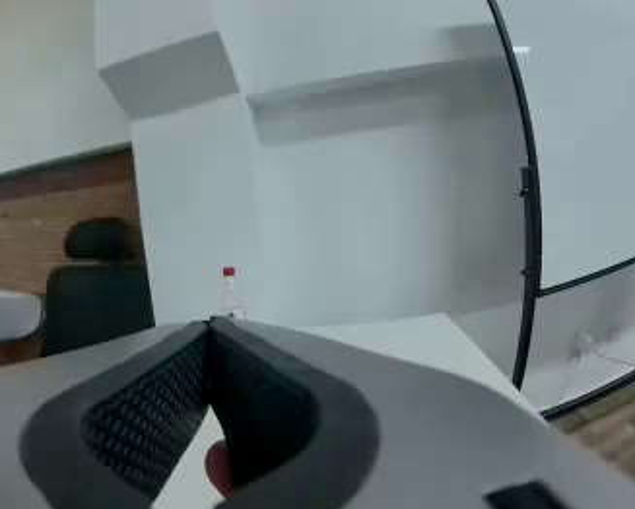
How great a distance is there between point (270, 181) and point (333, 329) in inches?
19.23

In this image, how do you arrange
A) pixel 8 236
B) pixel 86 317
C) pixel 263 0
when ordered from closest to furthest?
1. pixel 263 0
2. pixel 86 317
3. pixel 8 236

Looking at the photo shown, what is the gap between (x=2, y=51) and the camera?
58.9 centimetres

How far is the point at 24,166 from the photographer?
2.479 feet

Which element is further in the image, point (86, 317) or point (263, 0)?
point (86, 317)

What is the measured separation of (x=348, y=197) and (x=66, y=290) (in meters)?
1.102

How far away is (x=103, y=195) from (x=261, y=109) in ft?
2.411

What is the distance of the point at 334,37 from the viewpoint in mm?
715

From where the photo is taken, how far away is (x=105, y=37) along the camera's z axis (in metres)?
0.502

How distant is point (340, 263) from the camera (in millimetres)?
1025

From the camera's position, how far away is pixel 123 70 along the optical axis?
1.815 feet

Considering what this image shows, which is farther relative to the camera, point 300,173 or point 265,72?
point 300,173

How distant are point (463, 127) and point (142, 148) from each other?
1.052 metres

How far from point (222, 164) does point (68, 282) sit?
79.8 cm

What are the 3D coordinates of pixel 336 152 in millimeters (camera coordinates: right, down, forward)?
(74, -321, 934)

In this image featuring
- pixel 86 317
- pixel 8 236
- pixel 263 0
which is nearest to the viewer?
pixel 263 0

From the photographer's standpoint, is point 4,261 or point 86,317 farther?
point 4,261

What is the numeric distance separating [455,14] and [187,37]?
797 mm

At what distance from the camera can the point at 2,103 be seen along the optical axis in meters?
0.664

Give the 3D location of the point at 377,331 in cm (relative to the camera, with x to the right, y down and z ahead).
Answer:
(16.0, 20.1, 83.0)

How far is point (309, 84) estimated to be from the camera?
76.2 centimetres

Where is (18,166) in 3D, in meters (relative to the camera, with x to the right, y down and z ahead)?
(-1.224, -0.300, 0.750)

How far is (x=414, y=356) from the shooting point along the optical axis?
701 millimetres
